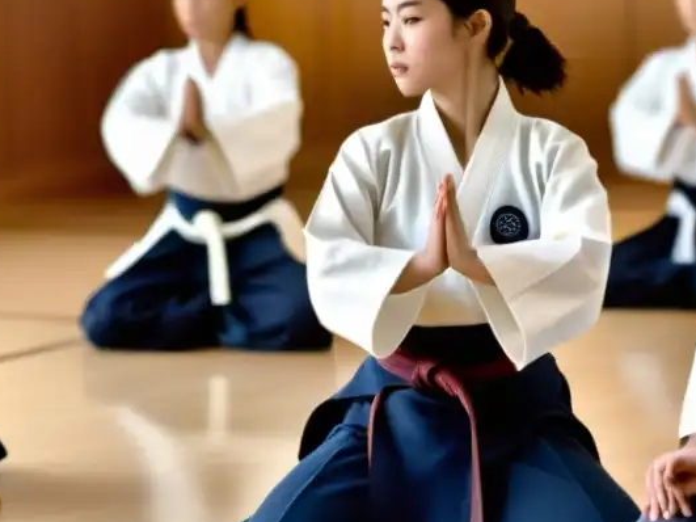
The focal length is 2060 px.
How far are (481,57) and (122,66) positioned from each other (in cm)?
641

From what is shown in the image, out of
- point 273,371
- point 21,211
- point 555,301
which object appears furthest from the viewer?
point 21,211

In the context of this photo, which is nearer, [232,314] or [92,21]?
[232,314]

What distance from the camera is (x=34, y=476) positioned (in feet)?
13.5

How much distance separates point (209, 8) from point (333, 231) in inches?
109

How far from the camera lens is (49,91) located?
8999 millimetres

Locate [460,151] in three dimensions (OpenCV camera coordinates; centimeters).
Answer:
(18, -17, 328)

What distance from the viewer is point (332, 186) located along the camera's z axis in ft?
10.6

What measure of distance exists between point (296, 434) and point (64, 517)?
2.57 feet

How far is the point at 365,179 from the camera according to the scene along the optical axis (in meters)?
3.25

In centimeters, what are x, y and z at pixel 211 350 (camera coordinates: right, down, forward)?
(-38, 25, 571)

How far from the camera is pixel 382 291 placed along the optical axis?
120 inches

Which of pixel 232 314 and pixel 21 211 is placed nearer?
pixel 232 314

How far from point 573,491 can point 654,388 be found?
6.15 ft

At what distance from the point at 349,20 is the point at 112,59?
112 cm

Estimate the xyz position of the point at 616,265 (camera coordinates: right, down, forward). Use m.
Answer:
(0.85, 0.01, 6.46)

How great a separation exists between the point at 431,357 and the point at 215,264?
2627mm

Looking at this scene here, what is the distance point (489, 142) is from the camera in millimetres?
3243

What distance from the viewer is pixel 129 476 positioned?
411 cm

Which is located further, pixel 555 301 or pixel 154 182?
pixel 154 182

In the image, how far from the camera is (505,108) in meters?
3.27

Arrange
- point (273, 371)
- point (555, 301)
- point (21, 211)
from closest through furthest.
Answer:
point (555, 301) → point (273, 371) → point (21, 211)

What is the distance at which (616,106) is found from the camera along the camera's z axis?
6.67m
